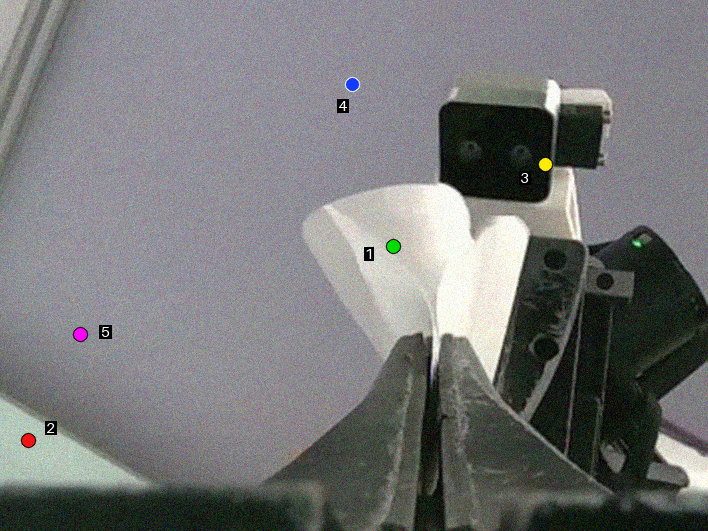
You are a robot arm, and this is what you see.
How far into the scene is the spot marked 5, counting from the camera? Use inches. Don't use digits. thirty-six inches
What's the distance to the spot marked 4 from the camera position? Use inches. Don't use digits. thirty-one inches
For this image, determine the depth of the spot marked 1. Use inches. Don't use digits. seven inches
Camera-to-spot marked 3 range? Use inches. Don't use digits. eleven inches
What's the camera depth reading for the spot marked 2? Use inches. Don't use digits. thirty-three inches
